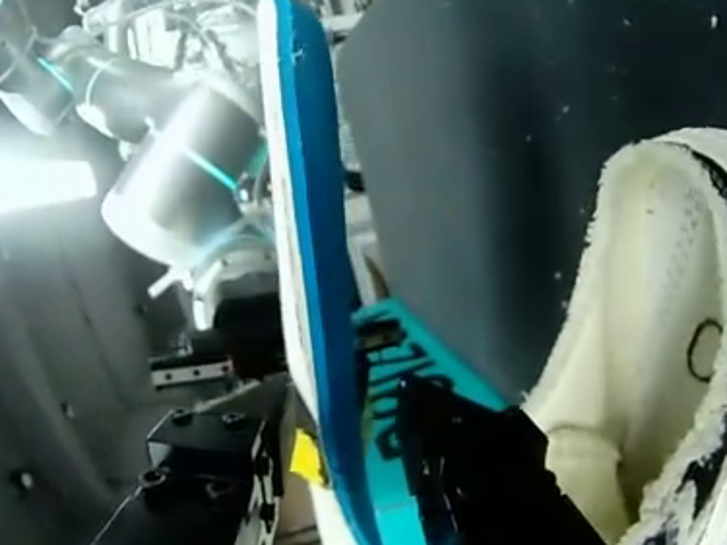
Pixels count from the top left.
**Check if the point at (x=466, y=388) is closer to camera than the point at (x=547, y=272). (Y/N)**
N

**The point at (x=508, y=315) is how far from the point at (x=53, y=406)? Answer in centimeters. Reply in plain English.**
They're about 351.5 cm apart.

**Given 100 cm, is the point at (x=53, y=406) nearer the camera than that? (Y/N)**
N

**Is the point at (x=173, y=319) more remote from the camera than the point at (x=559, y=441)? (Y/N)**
Y

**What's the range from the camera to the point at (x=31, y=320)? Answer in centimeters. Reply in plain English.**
It's roughly 245.2 cm from the lens.

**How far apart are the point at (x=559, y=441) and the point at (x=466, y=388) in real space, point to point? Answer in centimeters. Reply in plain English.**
26.4 cm

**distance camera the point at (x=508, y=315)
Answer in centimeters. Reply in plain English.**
Maybe 31.7 cm.

